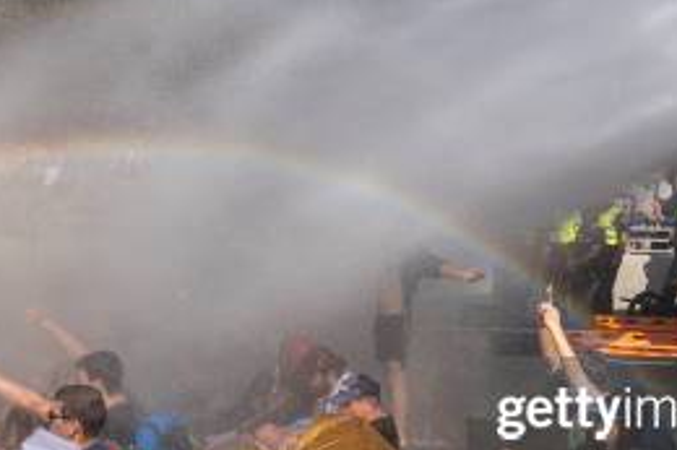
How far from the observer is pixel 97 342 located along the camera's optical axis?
982 cm

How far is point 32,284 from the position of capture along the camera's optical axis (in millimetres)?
10732

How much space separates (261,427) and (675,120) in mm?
4881

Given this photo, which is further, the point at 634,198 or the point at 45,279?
the point at 634,198

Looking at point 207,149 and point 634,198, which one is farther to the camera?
point 634,198

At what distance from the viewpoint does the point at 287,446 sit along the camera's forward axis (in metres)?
5.44

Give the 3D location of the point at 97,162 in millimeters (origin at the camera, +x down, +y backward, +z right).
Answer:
(-873, -14250, -3396)

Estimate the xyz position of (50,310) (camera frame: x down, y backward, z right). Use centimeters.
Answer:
(86, -1007, -288)

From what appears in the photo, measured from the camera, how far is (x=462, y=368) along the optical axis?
9.44 meters

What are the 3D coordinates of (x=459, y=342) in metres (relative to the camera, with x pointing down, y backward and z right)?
(1.19, -10.24, 1.22)

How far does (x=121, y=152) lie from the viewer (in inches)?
554

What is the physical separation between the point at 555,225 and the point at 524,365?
6.63 m

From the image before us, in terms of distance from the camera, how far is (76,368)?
6.44m

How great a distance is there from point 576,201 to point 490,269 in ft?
5.42

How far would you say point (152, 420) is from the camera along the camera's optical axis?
5569 millimetres

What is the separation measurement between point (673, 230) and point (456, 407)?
22.3 ft

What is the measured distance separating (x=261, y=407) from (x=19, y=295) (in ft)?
11.6

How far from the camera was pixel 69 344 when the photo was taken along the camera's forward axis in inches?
304

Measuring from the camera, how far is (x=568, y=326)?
32.5 ft

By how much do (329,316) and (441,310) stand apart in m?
1.26
